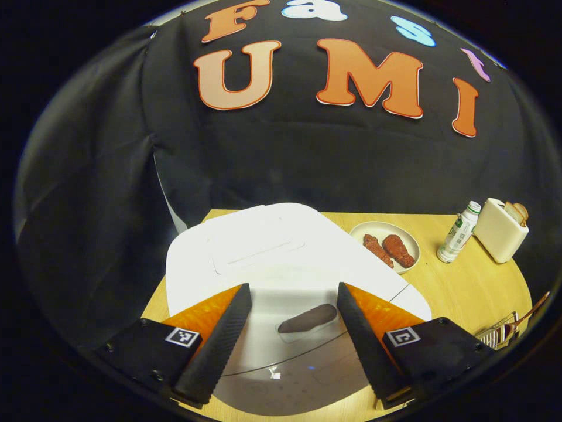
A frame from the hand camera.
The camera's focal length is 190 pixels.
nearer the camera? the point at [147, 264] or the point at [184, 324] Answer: The point at [184, 324] is nearer the lens.
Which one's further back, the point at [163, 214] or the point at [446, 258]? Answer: The point at [163, 214] lies farther out.
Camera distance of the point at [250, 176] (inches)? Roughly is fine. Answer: It's about 26 in away.
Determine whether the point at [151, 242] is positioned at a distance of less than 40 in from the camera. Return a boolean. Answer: True
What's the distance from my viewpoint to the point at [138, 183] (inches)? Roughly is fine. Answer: About 22 in from the camera.
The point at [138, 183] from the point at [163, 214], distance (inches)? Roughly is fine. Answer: I'd say 9 in.
